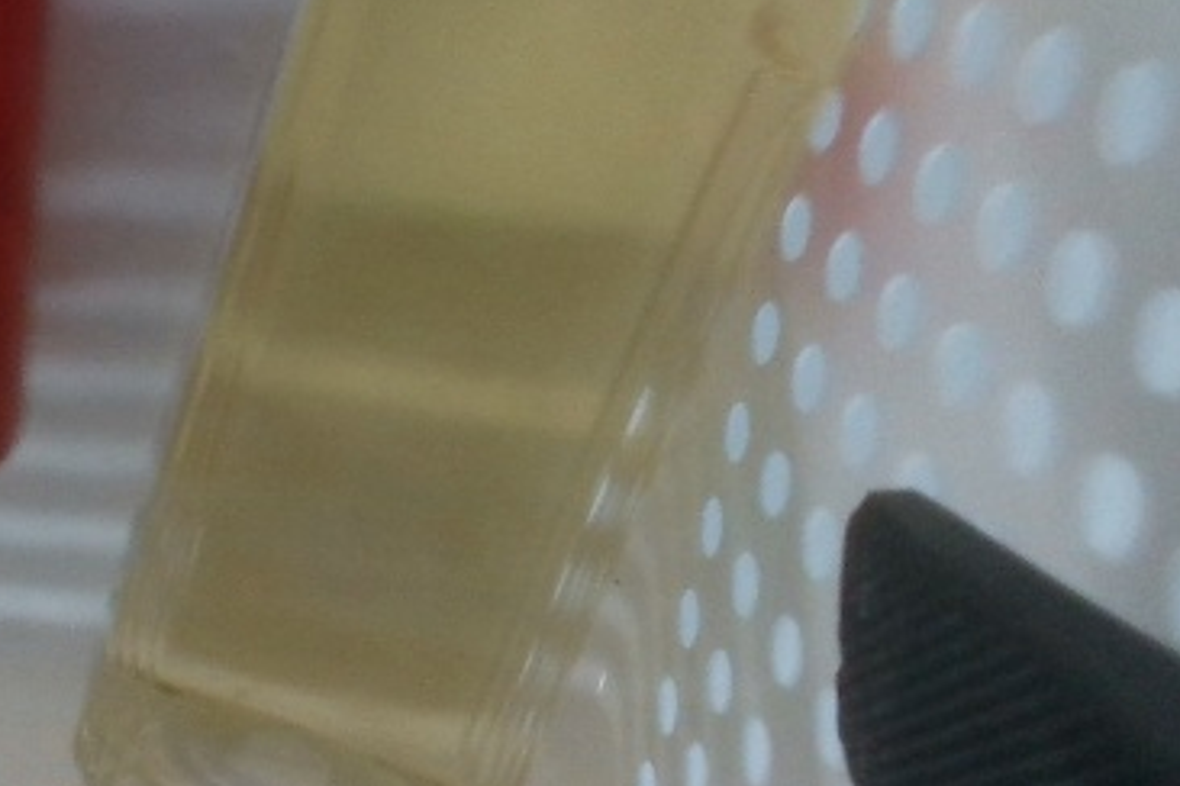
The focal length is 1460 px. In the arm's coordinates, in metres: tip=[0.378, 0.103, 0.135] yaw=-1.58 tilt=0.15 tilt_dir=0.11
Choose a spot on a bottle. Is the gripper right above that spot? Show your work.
Bottle: at (572, 40)
Going straight down, the gripper lands at: (407, 277)
Offset right in the image ≈ 0.026 m
Offset up in the image ≈ 0.036 m
Image right, in the arm's axes = (cos(yaw), sin(yaw)) = (cos(-1.58), sin(-1.58)) = (-0.009, -1.000)
Image up, in the arm's axes = (-sin(yaw), cos(yaw)) = (1.000, -0.009)
Move = offset right · image right + offset up · image up = 0.026 · (-0.009, -1.000) + 0.036 · (1.000, -0.009) = (0.036, -0.026) m
New position = tip + move = (0.378, 0.103) + (0.036, -0.026) = (0.414, 0.077) m
Length of the move = √(0.036² + (-0.026)²) = 0.044 m
Lined up (within 0.02 m)? 0.044 ≥ 0.02, so no
